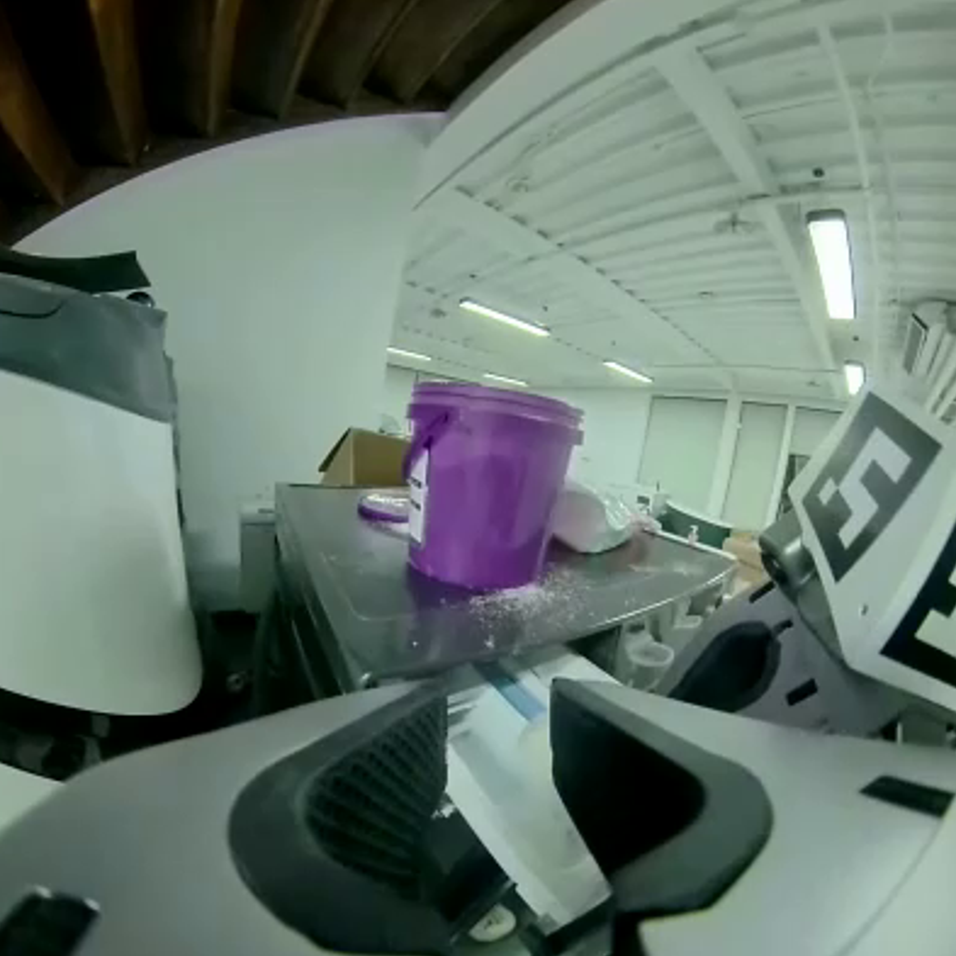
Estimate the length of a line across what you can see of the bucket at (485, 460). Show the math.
Actual size ~ 13.3 cm
Edge pixels: (405, 476), (554, 500)
Size in the image = sqrt((554 - 405)**2 + (500 - 476)**2) = 151 px
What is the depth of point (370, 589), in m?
0.27
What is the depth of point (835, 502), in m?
0.10
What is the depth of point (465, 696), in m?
0.26
